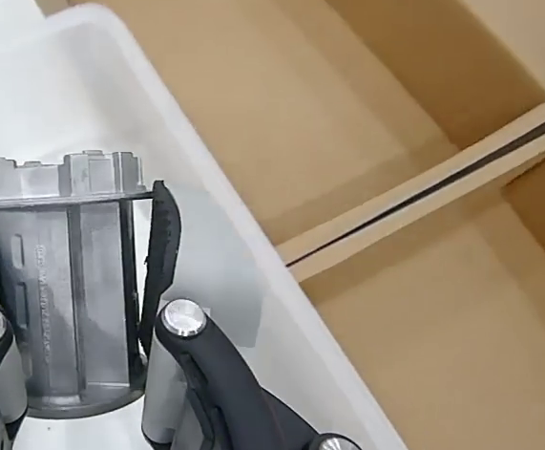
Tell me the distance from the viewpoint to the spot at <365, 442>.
18.0 centimeters

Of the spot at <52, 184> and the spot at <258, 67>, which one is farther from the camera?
the spot at <258, 67>

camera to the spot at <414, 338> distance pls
29.9 centimeters

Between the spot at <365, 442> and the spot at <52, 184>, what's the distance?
14.4 centimeters

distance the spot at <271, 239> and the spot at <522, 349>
16.4 centimeters

